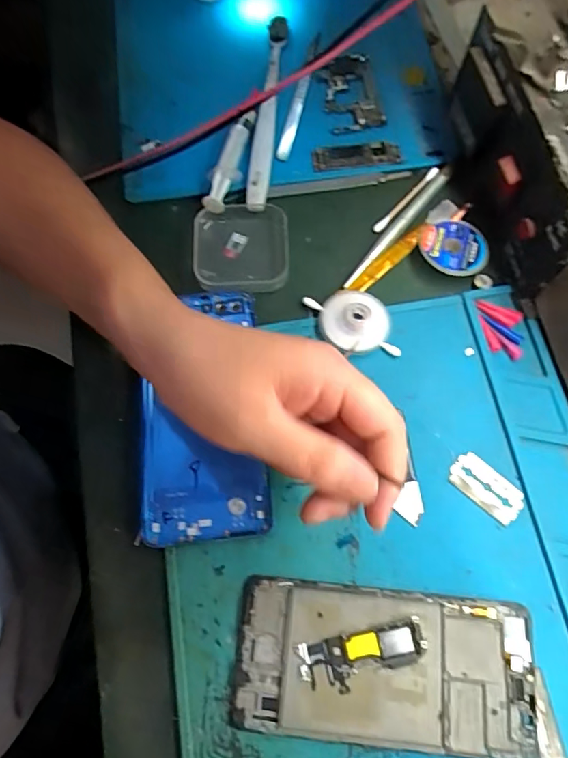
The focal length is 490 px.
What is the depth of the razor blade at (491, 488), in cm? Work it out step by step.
Endpoints: (453, 461), (519, 515)
Actual size ≈ 4.9 cm
Size in pixels = √((519 − 453)² + (515 − 461)²) = 85 px
Distance = focal length × actual size ÷ size in pixels = 490 × 4.9 ÷ 85 = 28.2 cm
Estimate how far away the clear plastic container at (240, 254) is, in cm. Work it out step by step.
Endpoints: (192, 248), (289, 248)
Actual size ≈ 6.6 cm
Size in pixels = 289 − 192 = 97 px
Distance = focal length × actual size ÷ size in pixels = 490 × 6.6 ÷ 97 = 33.3 cm
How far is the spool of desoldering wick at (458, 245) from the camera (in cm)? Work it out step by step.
Endpoints: (418, 249), (489, 249)
Actual size ≈ 4.7 cm
Size in pixels = 489 − 418 = 71 px
Distance = focal length × actual size ÷ size in pixels = 490 × 4.7 ÷ 71 = 32.4 cm
